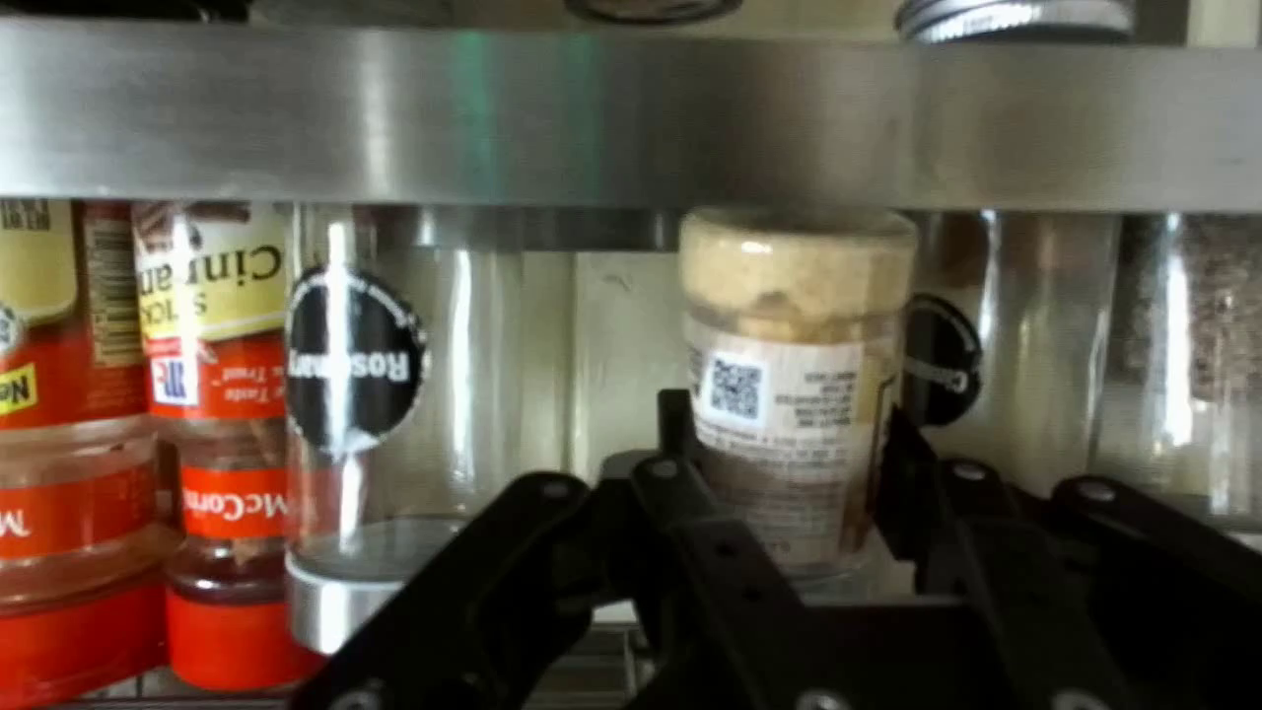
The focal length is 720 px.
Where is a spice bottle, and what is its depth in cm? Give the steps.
Location: (798, 394)
Endpoints: (691, 399), (891, 402)
Size in pixels = sqrt((891 - 691)^2 + (402 - 399)^2) = 200 px
Real size ≈ 3.6 cm
Distance from the camera = focal length * real size / size in pixels = 720 * 3.6 / 200 = 13.0 cm
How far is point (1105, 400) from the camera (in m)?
0.17
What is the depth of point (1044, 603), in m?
0.09
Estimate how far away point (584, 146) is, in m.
0.10
